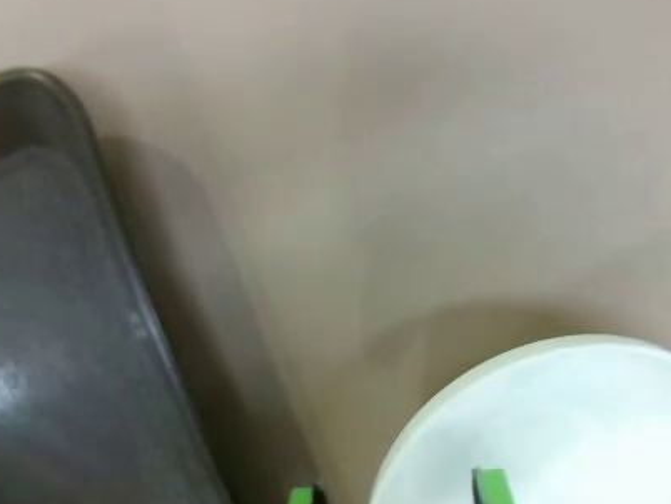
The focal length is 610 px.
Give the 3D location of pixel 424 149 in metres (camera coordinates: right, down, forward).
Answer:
(0.025, -0.030, 0.172)

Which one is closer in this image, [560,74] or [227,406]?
[560,74]

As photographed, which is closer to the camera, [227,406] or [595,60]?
[595,60]

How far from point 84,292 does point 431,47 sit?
0.130 meters

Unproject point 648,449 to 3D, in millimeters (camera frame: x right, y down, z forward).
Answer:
(97, 61, 164)

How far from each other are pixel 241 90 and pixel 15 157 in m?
0.078

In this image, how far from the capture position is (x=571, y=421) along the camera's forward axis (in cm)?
17.1

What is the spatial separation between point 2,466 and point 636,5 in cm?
26.9

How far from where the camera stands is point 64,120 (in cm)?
15.7

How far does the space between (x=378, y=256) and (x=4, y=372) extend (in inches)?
5.34

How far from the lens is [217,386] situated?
0.186 meters

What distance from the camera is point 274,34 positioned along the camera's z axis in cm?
17.0

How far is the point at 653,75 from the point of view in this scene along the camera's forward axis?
164mm

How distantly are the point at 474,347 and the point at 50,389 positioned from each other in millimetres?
141

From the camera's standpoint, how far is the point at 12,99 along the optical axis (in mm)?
155

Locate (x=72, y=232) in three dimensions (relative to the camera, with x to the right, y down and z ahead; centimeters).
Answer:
(-8.3, -0.7, 18.0)

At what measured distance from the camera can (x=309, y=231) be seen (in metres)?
0.177

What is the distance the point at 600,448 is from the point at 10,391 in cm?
19.9

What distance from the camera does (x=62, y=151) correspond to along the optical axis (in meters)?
0.175

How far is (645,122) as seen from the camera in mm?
166
